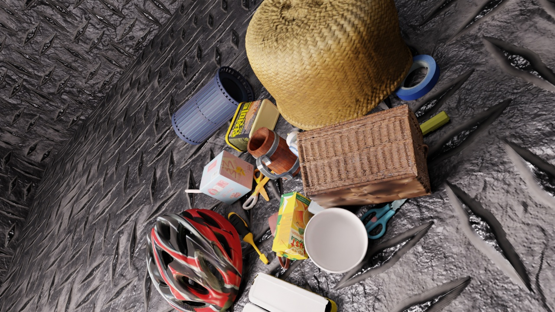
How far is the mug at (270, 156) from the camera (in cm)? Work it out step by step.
Edges: (257, 129), (291, 178)
True size ≈ 13.0 cm
Size in pixels = √((291 - 257)² + (178 - 129)²) = 60 px
Focal length ≈ 400 px
Depth = focal length × true size / size in pixels = 400 × 13.0 / 60 = 86.7 cm
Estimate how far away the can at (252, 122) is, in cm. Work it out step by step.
Edges: (264, 98), (242, 151)
True size ≈ 15.2 cm
Size in pixels = √((264 - 242)² + (151 - 98)²) = 57 px
Depth = focal length × true size / size in pixels = 400 × 15.2 / 57 = 106.7 cm
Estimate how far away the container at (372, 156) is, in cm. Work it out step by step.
Edges: (300, 169), (427, 146)
True size ≈ 20.9 cm
Size in pixels = √((427 - 300)² + (169 - 146)²) = 129 px
Depth = focal length × true size / size in pixels = 400 × 20.9 / 129 = 64.8 cm
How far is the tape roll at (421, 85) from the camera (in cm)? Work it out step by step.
Edges: (429, 55), (405, 100)
True size ≈ 9.8 cm
Size in pixels = √((429 - 405)² + (100 - 55)²) = 51 px
Depth = focal length × true size / size in pixels = 400 × 9.8 / 51 = 76.9 cm
